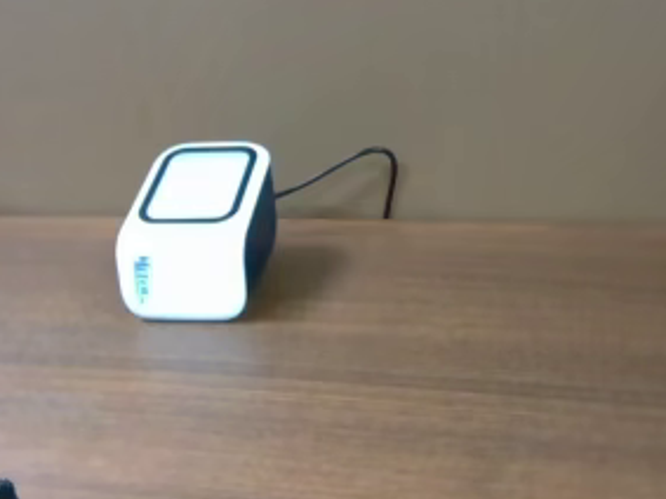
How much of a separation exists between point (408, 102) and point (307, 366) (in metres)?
0.242

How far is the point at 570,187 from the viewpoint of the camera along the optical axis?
1.941 ft

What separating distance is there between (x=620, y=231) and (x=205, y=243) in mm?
312

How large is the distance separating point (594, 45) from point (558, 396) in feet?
0.895

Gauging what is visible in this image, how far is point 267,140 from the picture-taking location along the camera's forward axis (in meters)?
0.640

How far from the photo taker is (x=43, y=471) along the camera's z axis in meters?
0.398

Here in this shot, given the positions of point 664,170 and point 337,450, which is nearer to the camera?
point 337,450

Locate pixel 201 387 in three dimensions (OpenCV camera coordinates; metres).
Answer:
(-0.075, 0.080, 0.449)

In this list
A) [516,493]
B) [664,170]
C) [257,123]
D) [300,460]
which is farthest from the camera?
[257,123]

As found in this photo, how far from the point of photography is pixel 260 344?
48.5 centimetres

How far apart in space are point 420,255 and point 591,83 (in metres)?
0.180

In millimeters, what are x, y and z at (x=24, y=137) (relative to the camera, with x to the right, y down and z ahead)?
(-272, -100, 699)

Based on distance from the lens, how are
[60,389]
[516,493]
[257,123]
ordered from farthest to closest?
[257,123] > [60,389] > [516,493]

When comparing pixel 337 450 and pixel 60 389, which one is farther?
pixel 60 389

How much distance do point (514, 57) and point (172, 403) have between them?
0.342m

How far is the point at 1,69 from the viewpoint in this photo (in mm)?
674

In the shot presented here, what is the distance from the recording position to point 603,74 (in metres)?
0.547

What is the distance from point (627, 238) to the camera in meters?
0.564

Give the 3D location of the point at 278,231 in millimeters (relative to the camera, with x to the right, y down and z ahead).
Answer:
(-43, -15, 635)

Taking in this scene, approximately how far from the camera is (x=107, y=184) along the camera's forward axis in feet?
2.299

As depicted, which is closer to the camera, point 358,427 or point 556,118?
point 358,427

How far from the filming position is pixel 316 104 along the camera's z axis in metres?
0.615

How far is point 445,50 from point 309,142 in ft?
0.446
